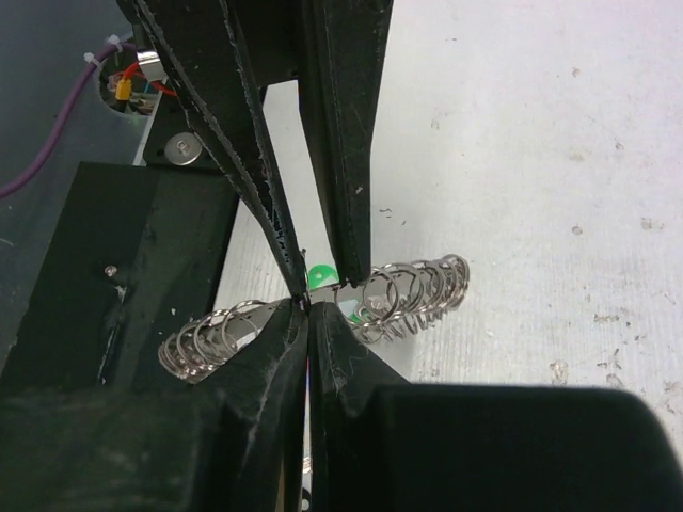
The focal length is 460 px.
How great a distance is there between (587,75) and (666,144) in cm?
7.8

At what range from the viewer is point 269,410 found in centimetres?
6.8

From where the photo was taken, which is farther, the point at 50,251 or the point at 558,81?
the point at 558,81

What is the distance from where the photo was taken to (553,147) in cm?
34.7

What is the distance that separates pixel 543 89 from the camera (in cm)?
36.7

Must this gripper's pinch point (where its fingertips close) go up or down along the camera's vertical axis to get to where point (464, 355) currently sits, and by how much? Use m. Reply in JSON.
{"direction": "down", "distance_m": 0.045}

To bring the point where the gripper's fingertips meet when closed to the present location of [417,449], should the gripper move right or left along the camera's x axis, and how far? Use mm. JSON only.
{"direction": "right", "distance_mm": 16}

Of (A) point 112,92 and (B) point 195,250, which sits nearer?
(B) point 195,250

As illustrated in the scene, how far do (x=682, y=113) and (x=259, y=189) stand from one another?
1.214ft

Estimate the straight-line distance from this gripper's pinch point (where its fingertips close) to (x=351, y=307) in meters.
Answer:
0.02

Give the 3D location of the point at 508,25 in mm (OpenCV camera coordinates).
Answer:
(139, -193, 391)

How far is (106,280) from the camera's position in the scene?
0.33 metres

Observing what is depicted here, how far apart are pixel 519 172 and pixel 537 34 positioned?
0.13 metres

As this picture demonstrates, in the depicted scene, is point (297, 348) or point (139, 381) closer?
point (297, 348)

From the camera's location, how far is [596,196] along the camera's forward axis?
33.2cm

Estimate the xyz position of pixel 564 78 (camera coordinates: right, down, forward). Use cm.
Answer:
(17.4, -13.9, 36.9)

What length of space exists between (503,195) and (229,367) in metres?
0.29

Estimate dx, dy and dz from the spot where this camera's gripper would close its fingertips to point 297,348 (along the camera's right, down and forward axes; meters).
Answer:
(0.001, 0.003, -0.043)

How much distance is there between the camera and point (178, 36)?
99 mm

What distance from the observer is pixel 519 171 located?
34.2cm

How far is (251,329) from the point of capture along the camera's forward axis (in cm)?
16.5

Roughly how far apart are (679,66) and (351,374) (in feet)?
1.37

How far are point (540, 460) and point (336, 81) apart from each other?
9.7 cm

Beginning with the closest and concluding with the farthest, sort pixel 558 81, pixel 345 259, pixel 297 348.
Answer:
pixel 297 348
pixel 345 259
pixel 558 81

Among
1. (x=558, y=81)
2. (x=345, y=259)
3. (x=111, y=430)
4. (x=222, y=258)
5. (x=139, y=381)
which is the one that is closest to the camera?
(x=111, y=430)

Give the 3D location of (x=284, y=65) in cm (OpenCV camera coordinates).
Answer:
(-1.4, -4.7, 11.4)

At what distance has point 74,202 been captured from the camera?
0.35m
